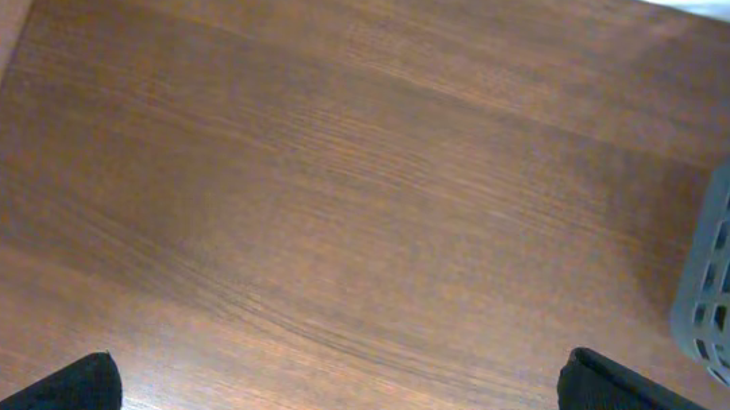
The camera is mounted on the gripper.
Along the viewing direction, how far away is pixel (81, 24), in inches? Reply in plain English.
Relative to the camera, pixel (81, 24) sits at a depth of 17.8 inches.
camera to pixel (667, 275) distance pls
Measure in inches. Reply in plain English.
The estimated depth of pixel (667, 275) from the camera is 16.2 inches.
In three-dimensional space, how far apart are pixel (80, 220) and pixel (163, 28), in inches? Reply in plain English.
As the crow flies, pixel (80, 220) to pixel (163, 28) is 8.4 inches.
